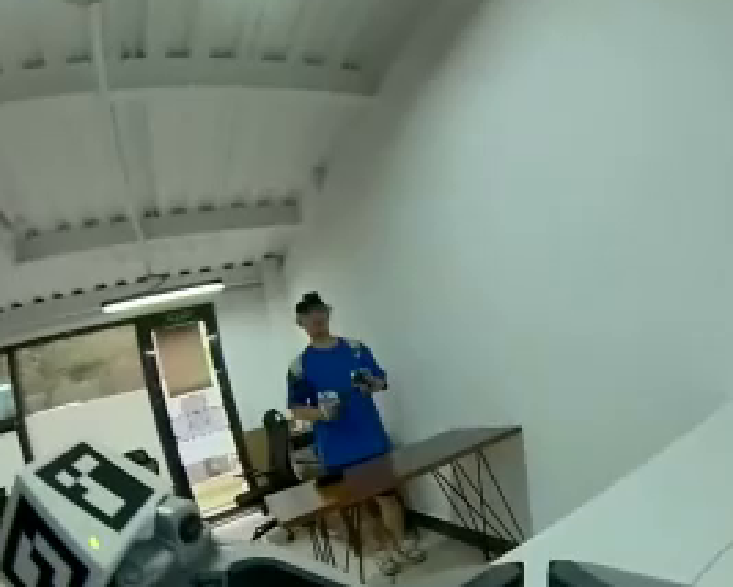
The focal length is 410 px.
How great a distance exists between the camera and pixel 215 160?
296.9 centimetres

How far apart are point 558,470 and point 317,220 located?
261.0cm

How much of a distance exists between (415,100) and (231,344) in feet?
11.66

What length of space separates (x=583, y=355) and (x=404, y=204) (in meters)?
1.23

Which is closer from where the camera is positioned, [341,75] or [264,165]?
[341,75]

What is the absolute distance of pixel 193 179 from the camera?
3133 mm

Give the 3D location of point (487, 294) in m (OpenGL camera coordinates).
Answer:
(0.456, 0.002, -1.574)

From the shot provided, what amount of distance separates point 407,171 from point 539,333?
3.554ft

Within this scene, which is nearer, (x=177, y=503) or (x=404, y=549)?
(x=177, y=503)

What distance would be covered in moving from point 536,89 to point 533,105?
5.5 centimetres

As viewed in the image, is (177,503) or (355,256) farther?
(355,256)

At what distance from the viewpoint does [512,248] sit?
1421 mm

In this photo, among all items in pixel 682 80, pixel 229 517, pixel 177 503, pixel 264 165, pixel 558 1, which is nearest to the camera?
pixel 177 503

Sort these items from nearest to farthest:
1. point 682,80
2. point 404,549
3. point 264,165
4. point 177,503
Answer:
point 177,503
point 682,80
point 404,549
point 264,165

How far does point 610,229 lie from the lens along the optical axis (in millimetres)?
1029

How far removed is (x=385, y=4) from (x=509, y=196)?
4.033 feet

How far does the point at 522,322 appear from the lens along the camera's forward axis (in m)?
1.40

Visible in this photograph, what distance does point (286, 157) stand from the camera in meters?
3.12

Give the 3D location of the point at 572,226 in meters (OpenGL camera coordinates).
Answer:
(0.604, 0.225, -1.160)

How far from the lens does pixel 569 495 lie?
1.25m

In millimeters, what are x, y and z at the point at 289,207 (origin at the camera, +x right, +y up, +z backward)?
(-669, 734, -3803)

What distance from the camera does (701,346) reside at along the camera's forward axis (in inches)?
31.11

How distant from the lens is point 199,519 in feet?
0.72
